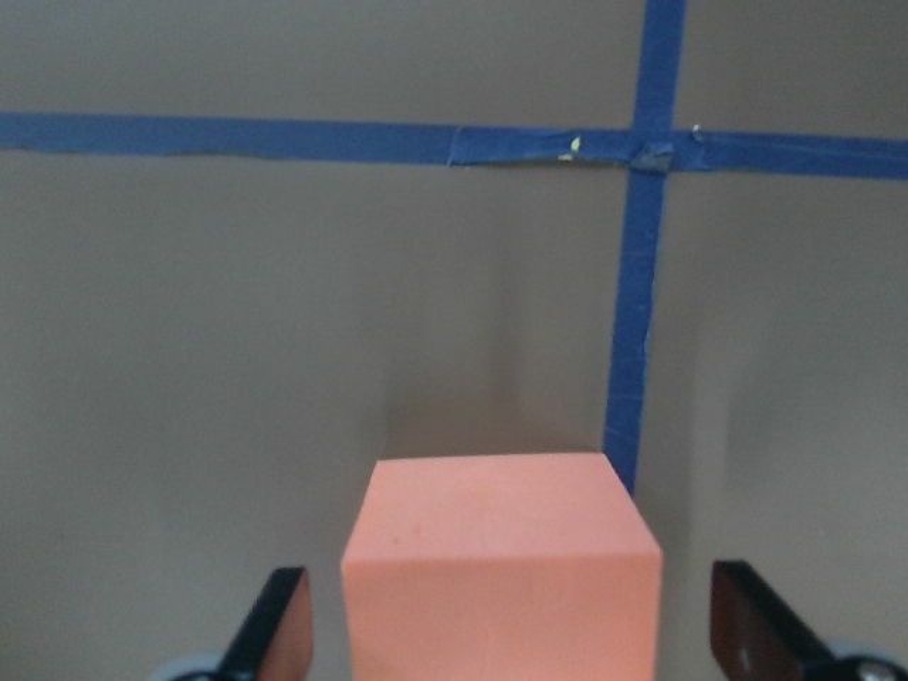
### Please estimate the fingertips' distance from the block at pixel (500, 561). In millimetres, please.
44

